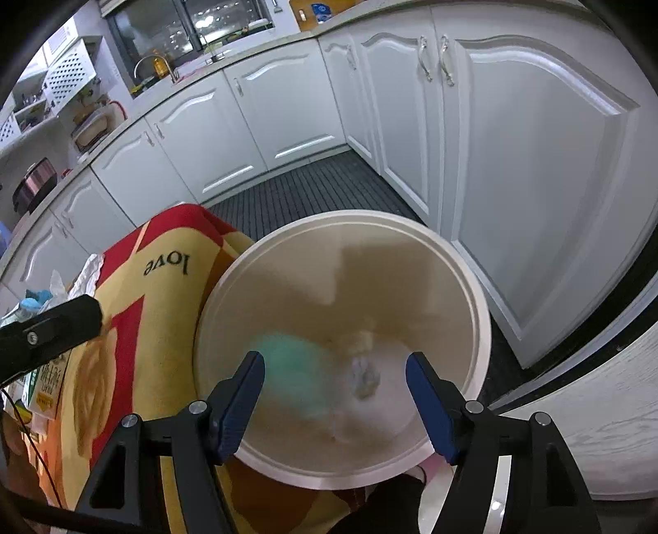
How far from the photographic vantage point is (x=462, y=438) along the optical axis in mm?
61

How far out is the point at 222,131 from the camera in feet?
3.293

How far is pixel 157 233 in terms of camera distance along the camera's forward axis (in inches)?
9.39

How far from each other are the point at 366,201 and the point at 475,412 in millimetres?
1003

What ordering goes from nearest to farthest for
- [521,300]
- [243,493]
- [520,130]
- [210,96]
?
[243,493] → [520,130] → [521,300] → [210,96]

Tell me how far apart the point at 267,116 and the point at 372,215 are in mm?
1154

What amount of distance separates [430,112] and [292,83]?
866mm

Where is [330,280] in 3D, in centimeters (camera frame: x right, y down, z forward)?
(-0.1, -1.5, 33.6)

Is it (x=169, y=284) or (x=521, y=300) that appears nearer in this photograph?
(x=169, y=284)

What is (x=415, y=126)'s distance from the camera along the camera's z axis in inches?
20.80

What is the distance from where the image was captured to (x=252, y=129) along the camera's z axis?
1.047 meters

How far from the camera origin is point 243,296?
0.275 meters

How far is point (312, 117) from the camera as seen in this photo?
1081 mm

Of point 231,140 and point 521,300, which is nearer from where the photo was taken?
point 521,300

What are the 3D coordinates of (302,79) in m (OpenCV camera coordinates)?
(-0.137, -1.024, 0.897)

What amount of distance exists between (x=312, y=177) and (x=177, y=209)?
1048mm

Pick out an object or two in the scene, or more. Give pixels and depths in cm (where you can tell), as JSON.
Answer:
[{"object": "crumpled white scrap", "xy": [366, 376]}, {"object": "round beige trash bin", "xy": [481, 321], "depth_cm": 16.6}]

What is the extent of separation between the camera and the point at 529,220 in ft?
1.028
